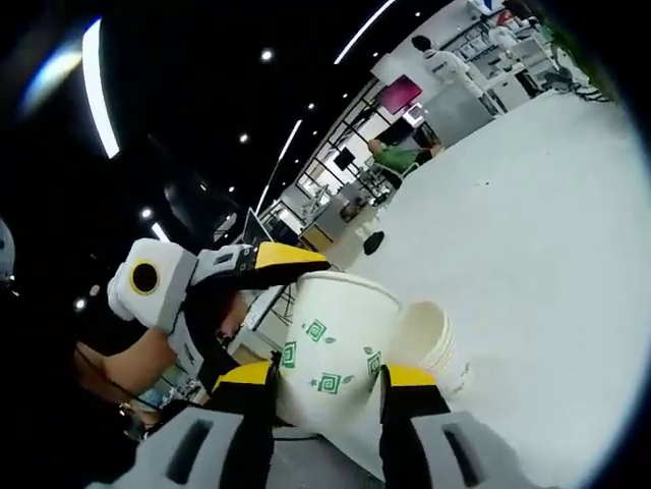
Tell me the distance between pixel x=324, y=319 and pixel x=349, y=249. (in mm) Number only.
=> 3683
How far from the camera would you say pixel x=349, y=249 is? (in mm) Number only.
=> 3757
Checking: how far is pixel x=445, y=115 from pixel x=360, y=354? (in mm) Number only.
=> 1637
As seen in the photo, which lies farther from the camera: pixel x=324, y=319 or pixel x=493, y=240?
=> pixel x=493, y=240
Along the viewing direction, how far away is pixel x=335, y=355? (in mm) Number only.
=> 98
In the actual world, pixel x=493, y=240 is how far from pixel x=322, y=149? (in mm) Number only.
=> 5853
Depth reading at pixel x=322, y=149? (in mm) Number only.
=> 5280
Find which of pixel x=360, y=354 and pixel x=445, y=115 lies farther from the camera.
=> pixel x=445, y=115
